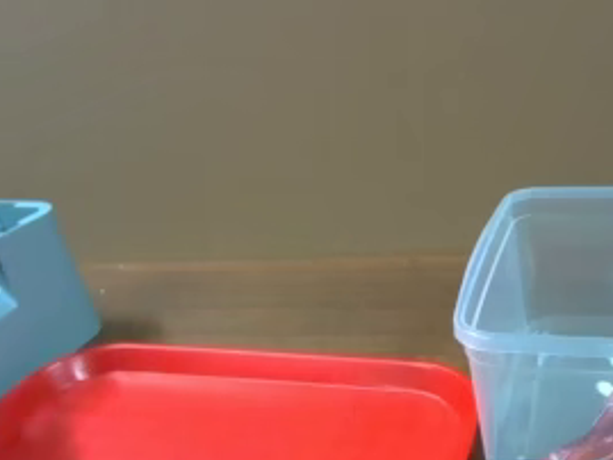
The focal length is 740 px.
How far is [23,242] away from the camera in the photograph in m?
0.541

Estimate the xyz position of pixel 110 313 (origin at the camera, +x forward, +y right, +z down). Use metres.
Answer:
(0.627, -0.152, 0.068)

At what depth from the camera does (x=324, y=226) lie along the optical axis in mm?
654

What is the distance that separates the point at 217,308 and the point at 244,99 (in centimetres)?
17.2

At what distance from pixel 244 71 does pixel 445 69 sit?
16.2 cm

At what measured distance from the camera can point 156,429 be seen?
17.97 inches

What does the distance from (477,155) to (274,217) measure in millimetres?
187

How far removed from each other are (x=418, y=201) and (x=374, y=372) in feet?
0.679

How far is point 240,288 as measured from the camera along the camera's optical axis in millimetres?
632

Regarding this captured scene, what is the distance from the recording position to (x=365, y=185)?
62.7cm

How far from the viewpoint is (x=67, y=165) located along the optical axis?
27.83 inches

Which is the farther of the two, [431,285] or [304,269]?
[304,269]

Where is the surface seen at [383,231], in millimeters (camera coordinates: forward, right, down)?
(639, 68, 1)

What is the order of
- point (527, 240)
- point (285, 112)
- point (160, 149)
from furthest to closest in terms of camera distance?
point (160, 149)
point (285, 112)
point (527, 240)

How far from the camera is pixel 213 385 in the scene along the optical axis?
0.491 m

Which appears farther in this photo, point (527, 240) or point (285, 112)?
point (285, 112)

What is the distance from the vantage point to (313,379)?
0.468 meters

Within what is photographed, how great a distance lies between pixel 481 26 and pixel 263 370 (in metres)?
0.297

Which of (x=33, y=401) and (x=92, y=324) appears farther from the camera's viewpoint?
(x=92, y=324)

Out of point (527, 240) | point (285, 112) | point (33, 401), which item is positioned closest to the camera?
point (527, 240)

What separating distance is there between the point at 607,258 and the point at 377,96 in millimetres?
244

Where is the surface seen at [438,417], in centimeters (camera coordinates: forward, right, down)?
(41.4, 7.6, 10.8)

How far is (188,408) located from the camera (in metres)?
0.471
